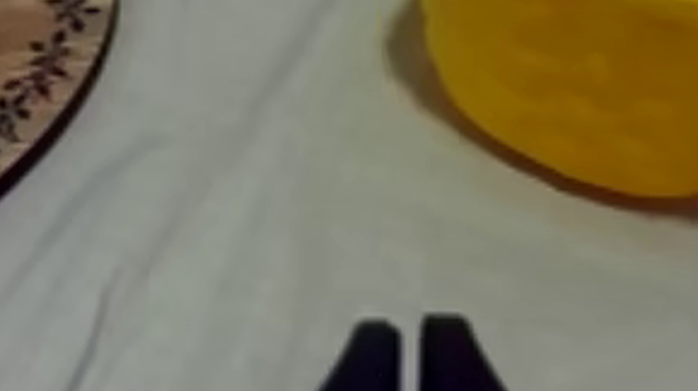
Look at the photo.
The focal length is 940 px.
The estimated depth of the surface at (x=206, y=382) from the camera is 11.4in.
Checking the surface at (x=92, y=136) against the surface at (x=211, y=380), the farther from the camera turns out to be the surface at (x=92, y=136).
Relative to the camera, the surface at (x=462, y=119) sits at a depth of 14.8in.
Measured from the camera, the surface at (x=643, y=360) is 12.2in away.
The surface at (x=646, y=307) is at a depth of 12.7in.
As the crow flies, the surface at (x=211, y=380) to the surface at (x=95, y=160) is 4.0in.
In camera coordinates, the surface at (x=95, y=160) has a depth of 13.6in.
